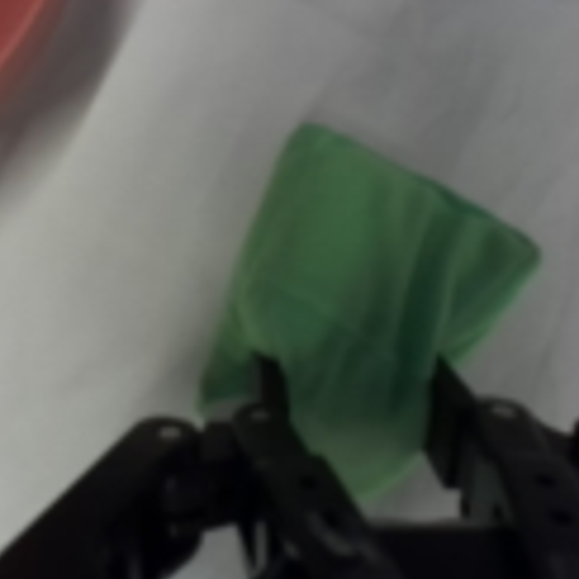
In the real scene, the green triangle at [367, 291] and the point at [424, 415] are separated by 0.035 m, point to point.
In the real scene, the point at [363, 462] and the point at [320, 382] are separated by 0.025 m, point to point.
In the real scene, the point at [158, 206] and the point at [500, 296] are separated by 0.112 m, point to point.
